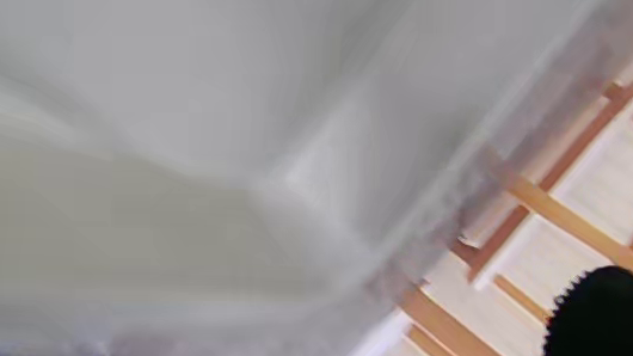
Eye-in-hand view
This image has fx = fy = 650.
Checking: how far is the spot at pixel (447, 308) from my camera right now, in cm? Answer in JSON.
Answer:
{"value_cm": 39.0}
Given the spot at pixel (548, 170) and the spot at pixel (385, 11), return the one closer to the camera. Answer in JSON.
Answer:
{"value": "spot at pixel (385, 11)"}
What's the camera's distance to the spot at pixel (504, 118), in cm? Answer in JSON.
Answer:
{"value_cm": 32.5}
